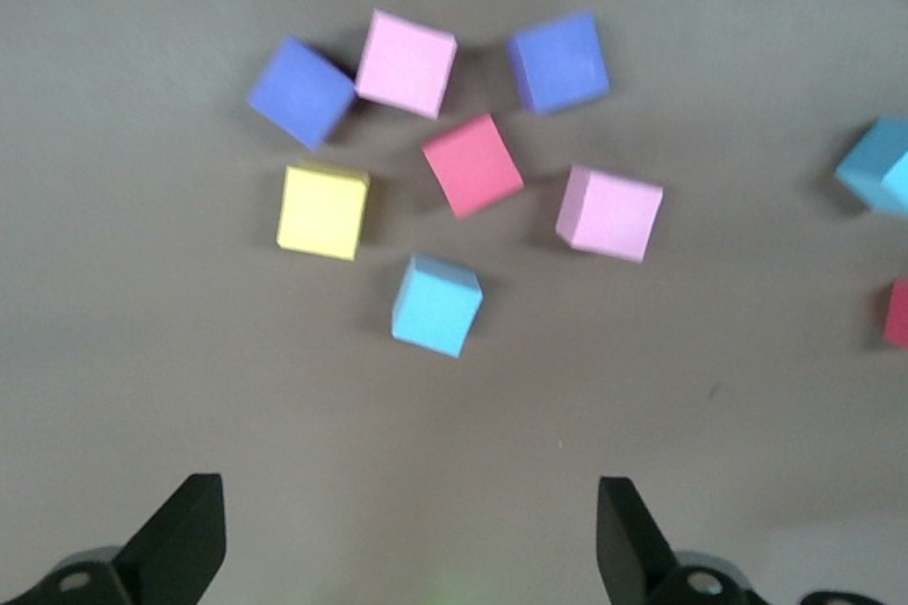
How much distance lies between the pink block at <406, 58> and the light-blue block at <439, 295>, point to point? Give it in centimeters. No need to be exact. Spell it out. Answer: nineteen centimetres
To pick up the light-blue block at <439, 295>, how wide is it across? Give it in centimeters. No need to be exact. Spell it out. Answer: seven centimetres
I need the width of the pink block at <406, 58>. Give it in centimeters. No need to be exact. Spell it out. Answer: six centimetres
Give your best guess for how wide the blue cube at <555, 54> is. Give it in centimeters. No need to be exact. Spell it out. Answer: seven centimetres
